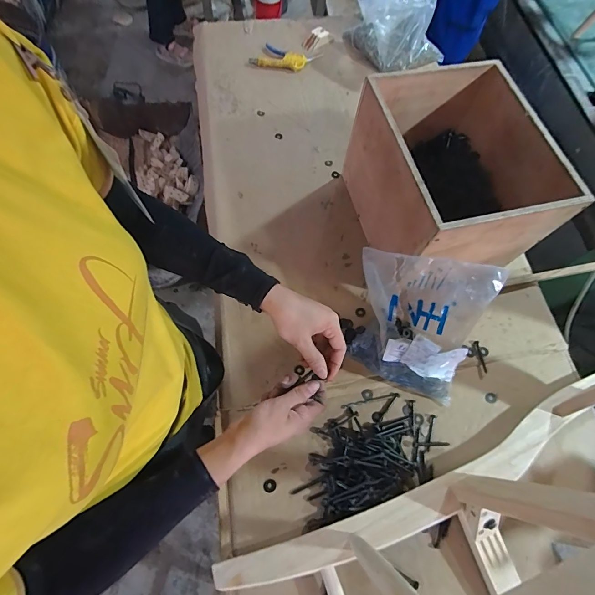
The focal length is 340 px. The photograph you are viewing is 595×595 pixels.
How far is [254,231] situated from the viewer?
2.358ft

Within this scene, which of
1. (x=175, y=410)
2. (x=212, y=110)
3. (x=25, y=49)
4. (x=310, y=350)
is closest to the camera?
(x=25, y=49)

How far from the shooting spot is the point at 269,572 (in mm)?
470

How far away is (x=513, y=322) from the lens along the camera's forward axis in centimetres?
67.3

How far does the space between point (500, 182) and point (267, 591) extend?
0.828 meters

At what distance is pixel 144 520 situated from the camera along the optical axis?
34.0 centimetres

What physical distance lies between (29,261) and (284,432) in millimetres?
314

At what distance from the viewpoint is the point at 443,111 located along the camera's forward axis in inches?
27.88

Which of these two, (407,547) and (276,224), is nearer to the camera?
(407,547)

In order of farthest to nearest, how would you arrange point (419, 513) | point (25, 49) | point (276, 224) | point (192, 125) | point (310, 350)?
point (192, 125) → point (276, 224) → point (419, 513) → point (310, 350) → point (25, 49)

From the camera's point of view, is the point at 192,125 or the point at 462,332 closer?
the point at 462,332

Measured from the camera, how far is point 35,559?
286 millimetres

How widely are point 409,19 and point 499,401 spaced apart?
951mm

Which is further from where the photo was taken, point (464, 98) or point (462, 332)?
point (464, 98)

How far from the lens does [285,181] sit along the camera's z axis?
0.798 metres

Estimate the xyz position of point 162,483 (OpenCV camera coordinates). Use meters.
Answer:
(-0.144, 0.199, 0.362)

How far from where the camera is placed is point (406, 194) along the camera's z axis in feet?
1.759

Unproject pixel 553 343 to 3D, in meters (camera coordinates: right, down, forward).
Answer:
(0.504, 0.091, 0.666)

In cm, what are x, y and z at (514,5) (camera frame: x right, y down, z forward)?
(90.8, -122.3, 141.7)

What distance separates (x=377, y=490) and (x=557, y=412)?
0.345 metres

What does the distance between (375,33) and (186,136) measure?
117.6cm

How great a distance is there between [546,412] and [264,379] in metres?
0.495

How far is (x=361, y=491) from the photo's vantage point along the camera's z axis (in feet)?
1.712
